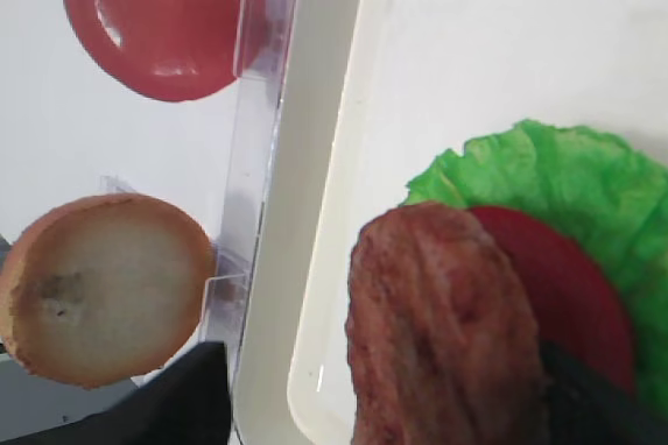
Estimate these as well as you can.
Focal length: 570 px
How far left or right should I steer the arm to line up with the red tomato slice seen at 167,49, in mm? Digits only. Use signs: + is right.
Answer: -80
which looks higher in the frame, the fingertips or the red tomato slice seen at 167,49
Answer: the red tomato slice seen at 167,49
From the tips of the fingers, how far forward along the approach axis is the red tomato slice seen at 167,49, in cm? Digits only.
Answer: 13.3
